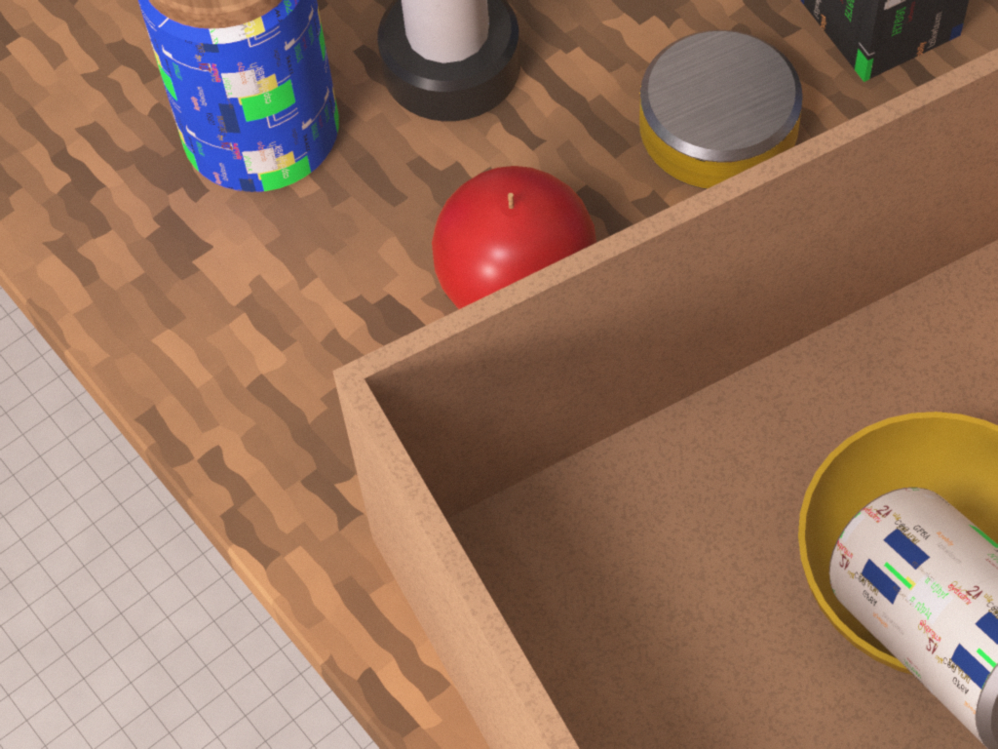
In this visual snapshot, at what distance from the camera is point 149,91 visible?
1.15m

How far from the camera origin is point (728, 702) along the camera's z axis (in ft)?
3.15

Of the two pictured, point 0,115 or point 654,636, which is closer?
point 654,636

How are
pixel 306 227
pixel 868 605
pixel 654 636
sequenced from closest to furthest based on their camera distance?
pixel 868 605, pixel 654 636, pixel 306 227

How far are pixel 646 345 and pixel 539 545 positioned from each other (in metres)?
0.11

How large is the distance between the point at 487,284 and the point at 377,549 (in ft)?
0.46

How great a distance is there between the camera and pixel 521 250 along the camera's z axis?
1.00 metres

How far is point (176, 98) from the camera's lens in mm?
1053

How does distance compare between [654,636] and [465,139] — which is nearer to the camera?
[654,636]

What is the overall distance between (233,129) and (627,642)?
32.7 centimetres

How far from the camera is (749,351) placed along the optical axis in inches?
40.58

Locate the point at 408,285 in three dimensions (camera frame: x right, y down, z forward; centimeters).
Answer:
(-4.7, -4.6, 107.9)

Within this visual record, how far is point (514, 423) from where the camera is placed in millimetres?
964

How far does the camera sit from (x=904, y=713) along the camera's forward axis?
95.4 centimetres

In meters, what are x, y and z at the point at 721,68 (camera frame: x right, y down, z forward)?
(0.117, -0.161, 1.093)

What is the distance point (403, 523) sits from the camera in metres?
0.87

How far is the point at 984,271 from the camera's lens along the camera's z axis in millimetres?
1064

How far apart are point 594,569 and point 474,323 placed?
0.586 ft

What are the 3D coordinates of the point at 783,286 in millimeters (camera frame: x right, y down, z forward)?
(135, -42, 989)

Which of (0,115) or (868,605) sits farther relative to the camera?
(0,115)

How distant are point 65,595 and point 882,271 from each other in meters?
1.20

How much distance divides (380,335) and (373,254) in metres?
0.05

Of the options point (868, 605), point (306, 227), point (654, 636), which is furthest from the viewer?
point (306, 227)
